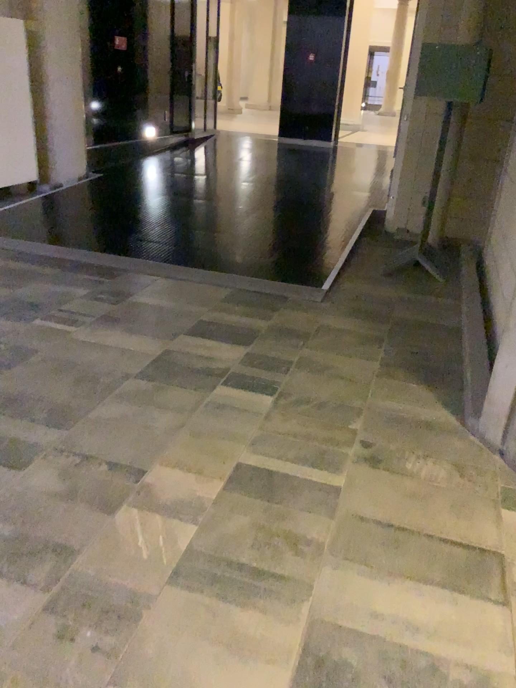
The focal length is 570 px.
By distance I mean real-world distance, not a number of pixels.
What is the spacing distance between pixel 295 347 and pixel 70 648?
2228 millimetres

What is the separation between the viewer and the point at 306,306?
4156mm

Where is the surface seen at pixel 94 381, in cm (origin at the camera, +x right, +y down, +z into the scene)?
(-85, 23, 297)

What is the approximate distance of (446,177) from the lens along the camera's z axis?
4.70m

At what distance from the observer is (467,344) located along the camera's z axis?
11.6 ft

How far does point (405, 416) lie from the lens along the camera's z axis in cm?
283

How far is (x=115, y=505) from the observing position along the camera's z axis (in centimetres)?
212

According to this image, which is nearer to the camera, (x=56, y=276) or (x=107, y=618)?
(x=107, y=618)

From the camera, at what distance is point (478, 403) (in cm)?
287

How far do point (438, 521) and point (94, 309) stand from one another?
264 centimetres

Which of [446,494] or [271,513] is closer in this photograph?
[271,513]

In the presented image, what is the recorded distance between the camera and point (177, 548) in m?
1.95

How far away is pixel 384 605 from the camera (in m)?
1.79

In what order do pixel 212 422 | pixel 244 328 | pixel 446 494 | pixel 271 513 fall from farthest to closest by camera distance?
pixel 244 328 → pixel 212 422 → pixel 446 494 → pixel 271 513

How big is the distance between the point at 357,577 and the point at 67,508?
106cm

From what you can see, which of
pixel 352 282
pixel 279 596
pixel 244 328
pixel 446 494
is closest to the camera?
pixel 279 596

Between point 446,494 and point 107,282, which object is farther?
point 107,282

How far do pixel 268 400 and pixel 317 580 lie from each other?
1.15 meters

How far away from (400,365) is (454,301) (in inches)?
49.7

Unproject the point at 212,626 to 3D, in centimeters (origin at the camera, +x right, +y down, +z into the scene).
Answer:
(-13, 85, 168)

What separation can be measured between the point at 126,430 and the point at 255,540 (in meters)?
0.87

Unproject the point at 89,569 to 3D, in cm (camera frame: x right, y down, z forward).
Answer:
(-54, 75, 184)

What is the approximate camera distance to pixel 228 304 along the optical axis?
4.12 metres
